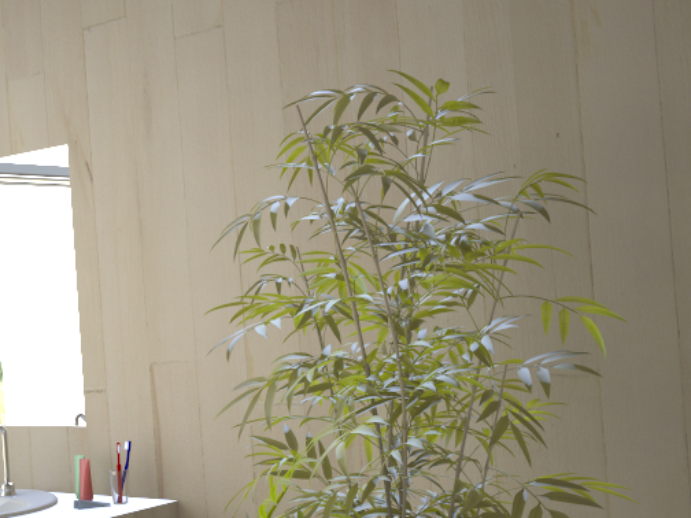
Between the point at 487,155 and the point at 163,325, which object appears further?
the point at 163,325

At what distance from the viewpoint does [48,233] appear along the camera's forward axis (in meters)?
3.72

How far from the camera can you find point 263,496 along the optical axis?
3.24 meters

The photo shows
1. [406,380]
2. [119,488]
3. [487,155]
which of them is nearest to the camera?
[406,380]

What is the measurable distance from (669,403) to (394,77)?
3.31 feet

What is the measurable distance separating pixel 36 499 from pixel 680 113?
2103mm

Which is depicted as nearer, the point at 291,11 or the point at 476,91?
the point at 476,91

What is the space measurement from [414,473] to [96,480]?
1590mm

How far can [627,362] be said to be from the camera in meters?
2.67

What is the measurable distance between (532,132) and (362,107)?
1.87 feet

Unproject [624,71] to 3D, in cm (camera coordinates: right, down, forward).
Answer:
(59, -40, 267)

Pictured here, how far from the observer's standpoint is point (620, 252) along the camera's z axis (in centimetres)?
268

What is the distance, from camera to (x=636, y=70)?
2.65 meters

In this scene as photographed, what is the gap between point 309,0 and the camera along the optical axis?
10.3 ft

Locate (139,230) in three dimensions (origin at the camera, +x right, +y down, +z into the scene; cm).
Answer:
(-60, -8, 349)

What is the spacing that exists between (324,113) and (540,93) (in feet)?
1.95

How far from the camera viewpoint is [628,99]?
105 inches

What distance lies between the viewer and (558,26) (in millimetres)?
2751

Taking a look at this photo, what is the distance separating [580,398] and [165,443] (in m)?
1.27

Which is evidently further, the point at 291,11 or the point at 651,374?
the point at 291,11

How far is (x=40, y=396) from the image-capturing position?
148 inches

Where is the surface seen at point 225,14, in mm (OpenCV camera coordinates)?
(-327, -665, 3295)

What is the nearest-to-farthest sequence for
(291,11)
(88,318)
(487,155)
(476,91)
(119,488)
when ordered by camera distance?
(476,91)
(487,155)
(291,11)
(119,488)
(88,318)
